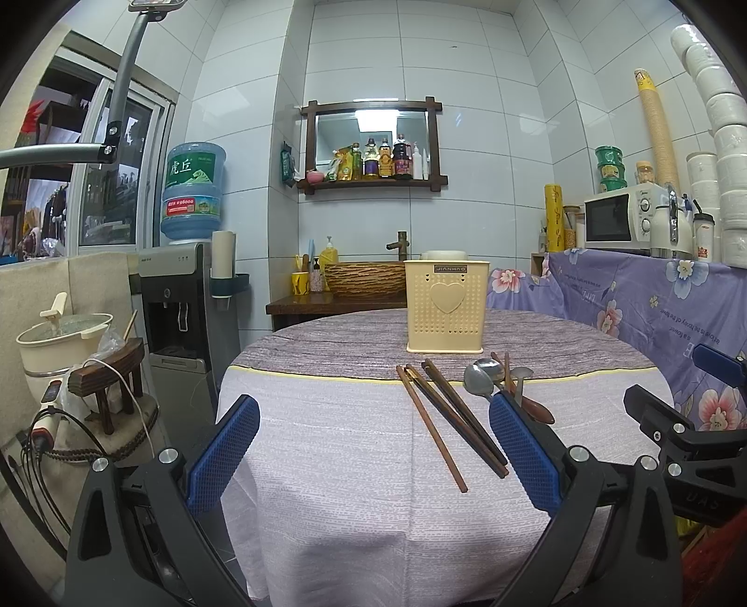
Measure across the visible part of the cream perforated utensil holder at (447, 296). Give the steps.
Physical span ~ 13.0 cm
Edge pixels: (407, 306), (485, 307)
Span in the image = sqrt((485 - 407)**2 + (307 - 306)**2) = 78 px
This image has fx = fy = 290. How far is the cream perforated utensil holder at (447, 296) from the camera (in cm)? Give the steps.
Distance = focal length * physical span / span in the image = 290 * 13.0 / 78 = 48.3 cm
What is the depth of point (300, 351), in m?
0.503
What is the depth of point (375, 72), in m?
1.259
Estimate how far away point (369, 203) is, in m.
1.426
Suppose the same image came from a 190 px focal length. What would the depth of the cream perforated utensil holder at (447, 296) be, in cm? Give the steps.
Distance = focal length * physical span / span in the image = 190 * 13.0 / 78 = 31.7 cm
